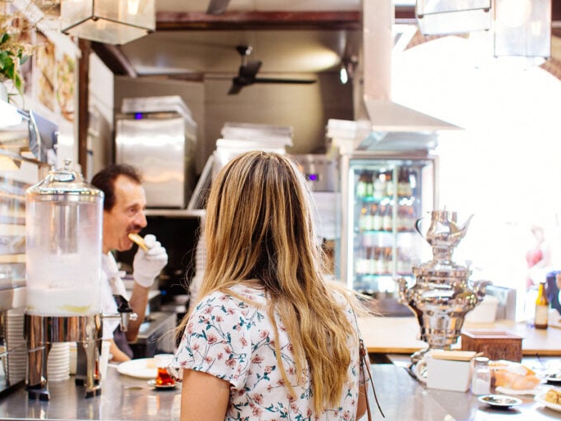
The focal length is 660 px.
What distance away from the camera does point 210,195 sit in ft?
5.06

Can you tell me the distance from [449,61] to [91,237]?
694 centimetres

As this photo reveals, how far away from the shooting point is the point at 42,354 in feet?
6.67

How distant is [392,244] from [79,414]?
16.7 ft

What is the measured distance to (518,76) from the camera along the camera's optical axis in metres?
8.49

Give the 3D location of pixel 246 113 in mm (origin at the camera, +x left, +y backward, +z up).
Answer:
(379, -7466, 1083)

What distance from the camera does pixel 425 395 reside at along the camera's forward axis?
2.19 meters

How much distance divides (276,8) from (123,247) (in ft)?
11.7

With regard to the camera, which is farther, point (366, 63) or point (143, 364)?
point (366, 63)

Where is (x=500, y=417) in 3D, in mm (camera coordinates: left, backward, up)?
(-642, -1954, -604)

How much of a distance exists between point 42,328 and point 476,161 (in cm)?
767

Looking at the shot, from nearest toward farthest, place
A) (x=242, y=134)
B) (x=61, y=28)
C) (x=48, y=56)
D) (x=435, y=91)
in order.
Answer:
(x=61, y=28) → (x=48, y=56) → (x=242, y=134) → (x=435, y=91)

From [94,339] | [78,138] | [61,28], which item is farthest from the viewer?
[78,138]

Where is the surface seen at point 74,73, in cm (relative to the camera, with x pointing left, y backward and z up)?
(161, -519, 108)

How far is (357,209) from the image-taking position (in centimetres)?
665

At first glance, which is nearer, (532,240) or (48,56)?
(48,56)

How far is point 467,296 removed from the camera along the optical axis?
246cm

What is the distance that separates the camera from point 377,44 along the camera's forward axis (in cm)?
563

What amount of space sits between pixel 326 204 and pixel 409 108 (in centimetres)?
141

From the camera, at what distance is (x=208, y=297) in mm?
1421

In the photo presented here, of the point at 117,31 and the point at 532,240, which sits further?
the point at 532,240

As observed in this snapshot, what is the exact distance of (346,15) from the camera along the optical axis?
6.16 m

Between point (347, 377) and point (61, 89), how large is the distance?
3893mm
